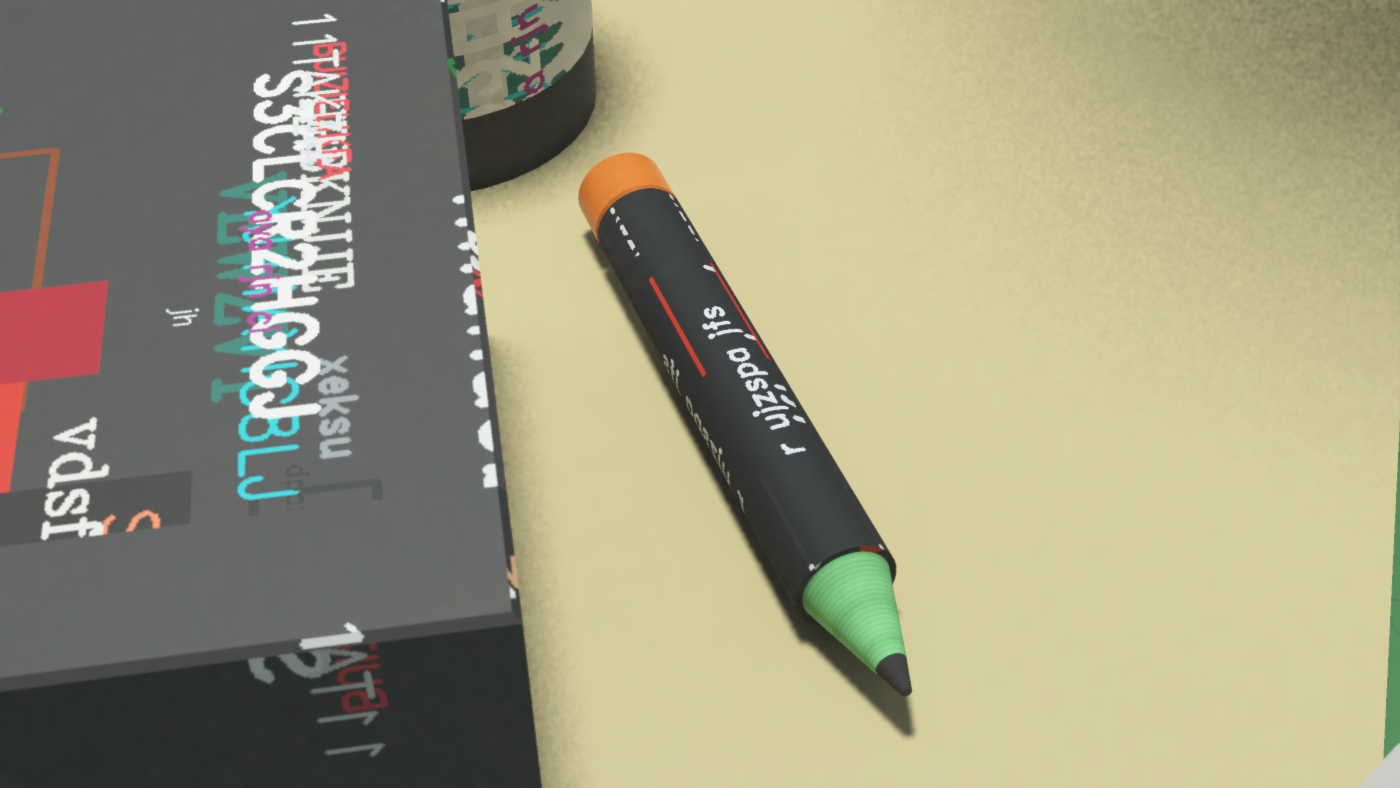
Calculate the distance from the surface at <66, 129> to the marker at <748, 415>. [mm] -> ~102 mm
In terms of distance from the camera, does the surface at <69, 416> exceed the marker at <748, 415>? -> no
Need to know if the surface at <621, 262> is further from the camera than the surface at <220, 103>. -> yes
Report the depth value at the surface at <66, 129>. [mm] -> ~219 mm
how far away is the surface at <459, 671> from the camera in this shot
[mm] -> ~169 mm
